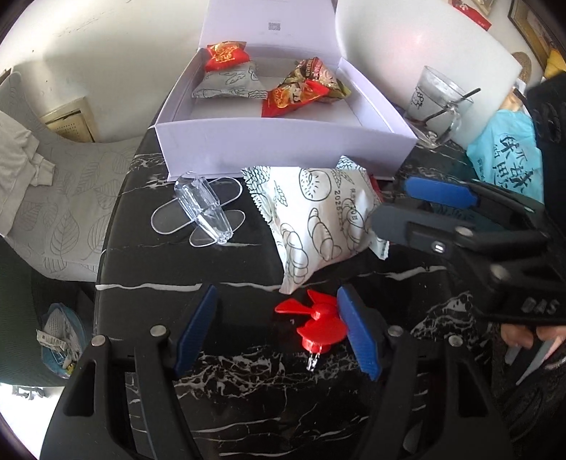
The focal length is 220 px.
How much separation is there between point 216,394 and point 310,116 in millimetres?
288

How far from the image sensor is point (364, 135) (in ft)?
0.520

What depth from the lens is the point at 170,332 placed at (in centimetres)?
7.2

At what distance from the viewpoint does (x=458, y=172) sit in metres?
0.263

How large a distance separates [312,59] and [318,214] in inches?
9.64

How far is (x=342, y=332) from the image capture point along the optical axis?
10.6 centimetres

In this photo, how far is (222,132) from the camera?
14.2 centimetres

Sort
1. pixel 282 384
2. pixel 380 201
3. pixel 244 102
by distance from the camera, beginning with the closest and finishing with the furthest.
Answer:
pixel 282 384 → pixel 380 201 → pixel 244 102

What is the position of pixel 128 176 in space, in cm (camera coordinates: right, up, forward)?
(-15.0, 5.1, 17.2)

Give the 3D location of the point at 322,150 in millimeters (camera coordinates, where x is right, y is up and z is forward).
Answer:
(32, 64, 169)

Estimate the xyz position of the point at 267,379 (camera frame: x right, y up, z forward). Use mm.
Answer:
(-9, -93, 115)

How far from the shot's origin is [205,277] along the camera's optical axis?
0.142 m

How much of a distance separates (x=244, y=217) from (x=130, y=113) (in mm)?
709

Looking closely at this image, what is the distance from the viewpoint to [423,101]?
8.65 inches

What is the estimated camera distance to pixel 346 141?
16.3 centimetres

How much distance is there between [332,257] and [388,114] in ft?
0.593

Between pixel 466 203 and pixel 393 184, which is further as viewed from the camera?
pixel 393 184

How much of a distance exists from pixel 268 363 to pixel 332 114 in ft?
0.919

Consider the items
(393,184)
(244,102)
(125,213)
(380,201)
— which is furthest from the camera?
(244,102)

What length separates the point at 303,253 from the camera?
0.127m

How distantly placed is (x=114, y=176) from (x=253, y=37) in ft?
1.763

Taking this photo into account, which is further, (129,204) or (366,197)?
(129,204)

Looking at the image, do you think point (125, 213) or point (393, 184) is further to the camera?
point (393, 184)
